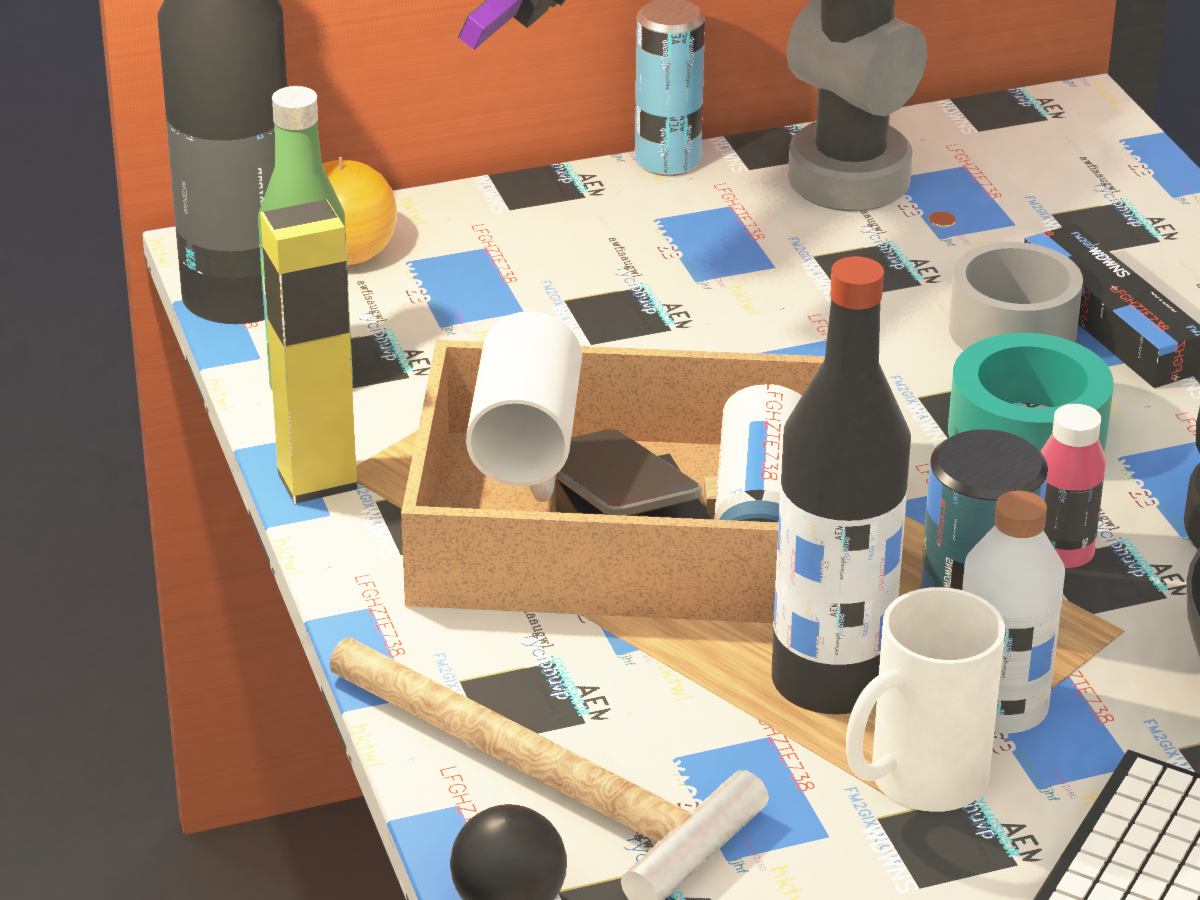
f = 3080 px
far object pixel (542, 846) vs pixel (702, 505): pixel (702, 505)
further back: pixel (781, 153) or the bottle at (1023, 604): pixel (781, 153)
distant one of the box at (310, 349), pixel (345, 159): pixel (345, 159)
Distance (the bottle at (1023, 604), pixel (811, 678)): 0.14 meters
